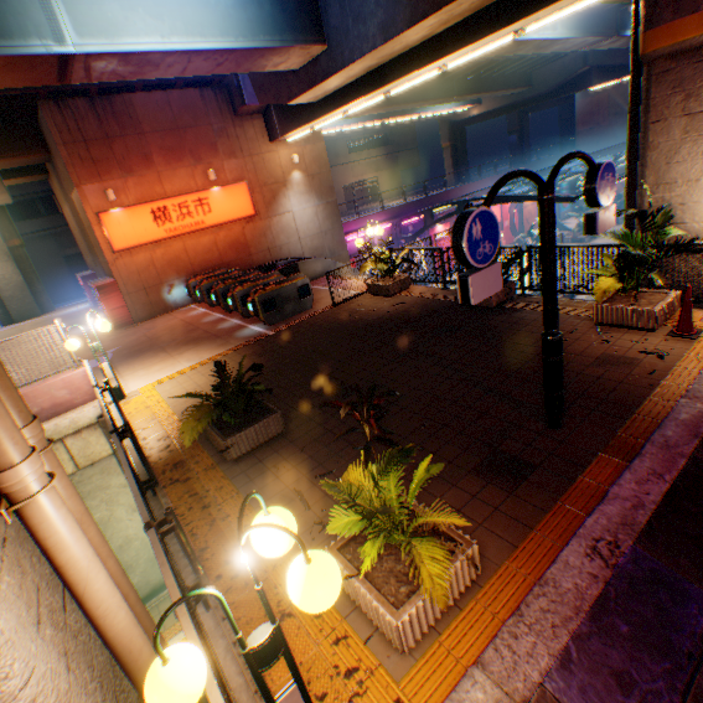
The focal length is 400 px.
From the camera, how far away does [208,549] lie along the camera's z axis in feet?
15.9

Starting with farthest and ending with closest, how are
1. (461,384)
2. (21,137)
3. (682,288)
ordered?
(21,137), (682,288), (461,384)

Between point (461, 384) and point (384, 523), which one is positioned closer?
point (384, 523)

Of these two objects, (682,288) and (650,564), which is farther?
(682,288)

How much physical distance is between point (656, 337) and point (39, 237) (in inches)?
1691

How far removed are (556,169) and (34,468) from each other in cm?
531

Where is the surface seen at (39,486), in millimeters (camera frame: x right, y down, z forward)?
(-1692, 727, 2101)

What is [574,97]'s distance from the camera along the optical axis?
43388 millimetres

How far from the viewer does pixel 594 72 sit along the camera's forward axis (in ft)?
112

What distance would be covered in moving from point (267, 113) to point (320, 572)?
2098cm

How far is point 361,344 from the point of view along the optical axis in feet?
31.9

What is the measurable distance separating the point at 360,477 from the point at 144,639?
2.12 metres

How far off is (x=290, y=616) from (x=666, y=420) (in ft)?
16.5

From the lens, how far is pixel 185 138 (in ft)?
55.4

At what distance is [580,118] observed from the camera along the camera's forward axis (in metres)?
43.8

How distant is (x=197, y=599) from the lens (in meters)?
4.17

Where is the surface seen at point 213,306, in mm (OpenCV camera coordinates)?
(-5945, -1943, 16741)

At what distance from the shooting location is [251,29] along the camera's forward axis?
1063cm

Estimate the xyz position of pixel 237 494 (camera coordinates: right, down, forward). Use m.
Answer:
(-1.64, 2.02, 5.67)

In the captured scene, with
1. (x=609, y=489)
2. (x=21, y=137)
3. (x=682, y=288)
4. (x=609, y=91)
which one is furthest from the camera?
(x=609, y=91)

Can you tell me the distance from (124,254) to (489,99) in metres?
39.9

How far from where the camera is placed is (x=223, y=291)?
14.9 m

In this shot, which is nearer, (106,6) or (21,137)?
(106,6)
